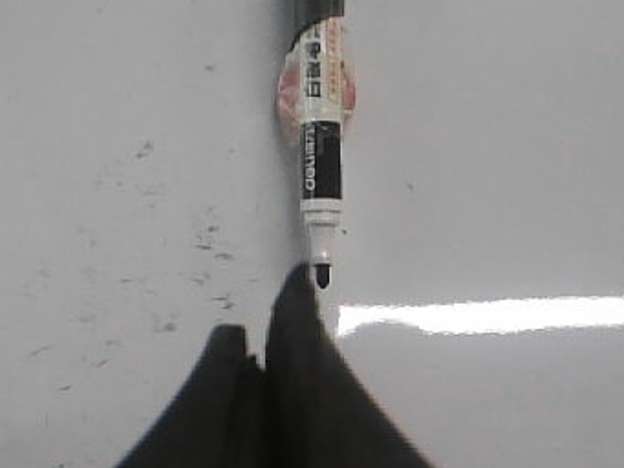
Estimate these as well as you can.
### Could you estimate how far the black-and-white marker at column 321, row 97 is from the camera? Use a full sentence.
The camera is separated from the black-and-white marker at column 321, row 97 by 0.316 metres.

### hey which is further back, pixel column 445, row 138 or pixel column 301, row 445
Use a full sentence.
Seen from the camera, of pixel column 445, row 138 and pixel column 301, row 445 the further one is pixel column 445, row 138.

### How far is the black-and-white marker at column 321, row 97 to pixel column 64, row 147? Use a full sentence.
The distance of the black-and-white marker at column 321, row 97 from pixel column 64, row 147 is about 0.100 metres.

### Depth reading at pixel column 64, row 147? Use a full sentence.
Looking through the camera, pixel column 64, row 147 is about 0.335 metres away.

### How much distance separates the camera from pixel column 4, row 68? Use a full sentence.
From the viewpoint of this photo, pixel column 4, row 68 is 0.339 metres away.

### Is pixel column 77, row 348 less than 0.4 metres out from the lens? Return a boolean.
true

